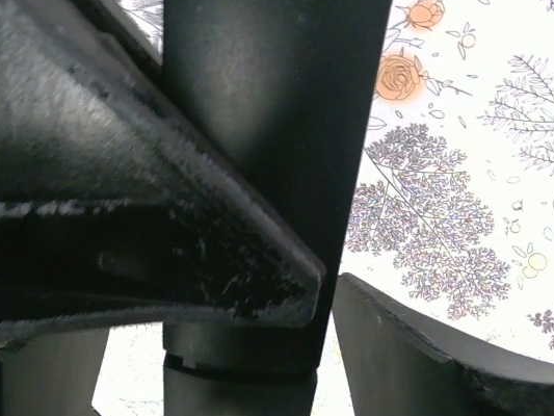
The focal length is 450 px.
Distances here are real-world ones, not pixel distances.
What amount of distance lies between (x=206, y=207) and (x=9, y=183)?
3.3cm

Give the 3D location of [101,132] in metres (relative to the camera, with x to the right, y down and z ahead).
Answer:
(-0.028, -0.012, 0.070)

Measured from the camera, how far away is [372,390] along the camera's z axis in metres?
0.112

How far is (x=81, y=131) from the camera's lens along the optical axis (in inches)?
2.73

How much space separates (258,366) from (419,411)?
35mm

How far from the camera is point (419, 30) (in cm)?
28.5

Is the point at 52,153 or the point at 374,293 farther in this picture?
the point at 374,293

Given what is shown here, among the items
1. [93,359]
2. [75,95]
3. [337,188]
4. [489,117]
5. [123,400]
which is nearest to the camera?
[75,95]

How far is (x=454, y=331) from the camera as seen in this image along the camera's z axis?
3.87 inches

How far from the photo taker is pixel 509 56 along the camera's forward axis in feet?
0.916

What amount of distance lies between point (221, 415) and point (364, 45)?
0.088 metres

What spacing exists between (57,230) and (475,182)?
26.8 cm

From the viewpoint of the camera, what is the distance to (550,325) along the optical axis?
294mm

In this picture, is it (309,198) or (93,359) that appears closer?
(309,198)

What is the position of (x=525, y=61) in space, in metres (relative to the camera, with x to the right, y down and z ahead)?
(0.141, -0.083, 0.278)

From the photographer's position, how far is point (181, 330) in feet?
0.327

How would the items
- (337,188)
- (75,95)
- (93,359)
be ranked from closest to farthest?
1. (75,95)
2. (337,188)
3. (93,359)

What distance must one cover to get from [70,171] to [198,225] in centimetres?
2.3

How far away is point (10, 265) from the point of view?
7.7cm

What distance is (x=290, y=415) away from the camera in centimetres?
11.1

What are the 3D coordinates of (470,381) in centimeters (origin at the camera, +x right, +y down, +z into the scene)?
(2.9, 2.6, 7.0)

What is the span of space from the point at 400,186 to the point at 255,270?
0.759 ft

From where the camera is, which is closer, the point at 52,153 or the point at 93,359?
the point at 52,153
